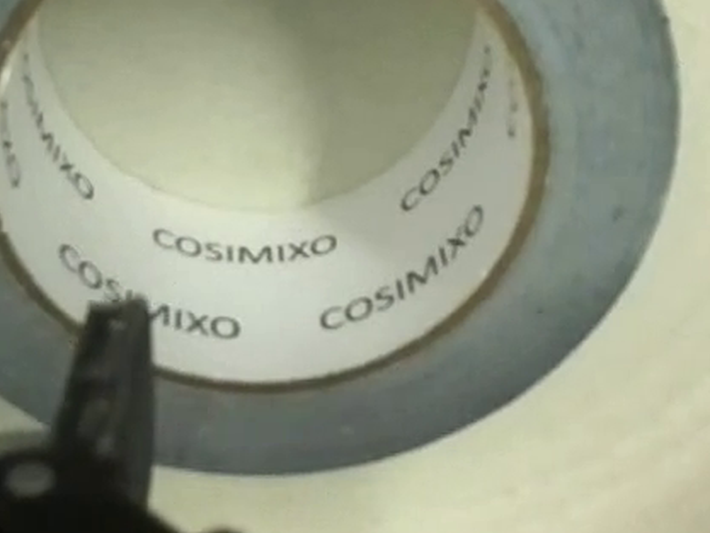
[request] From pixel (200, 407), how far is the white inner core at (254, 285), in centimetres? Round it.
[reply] 4 centimetres or so.
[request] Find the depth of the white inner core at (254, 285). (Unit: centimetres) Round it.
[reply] That's 22 centimetres.
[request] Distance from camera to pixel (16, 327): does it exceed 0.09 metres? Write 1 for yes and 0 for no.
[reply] 1
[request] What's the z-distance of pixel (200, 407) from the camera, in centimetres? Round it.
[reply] Estimated at 19 centimetres.
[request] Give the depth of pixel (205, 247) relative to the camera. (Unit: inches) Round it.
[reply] Approximately 9 inches.
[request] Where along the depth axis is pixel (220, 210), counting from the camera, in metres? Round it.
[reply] Estimated at 0.24 metres.
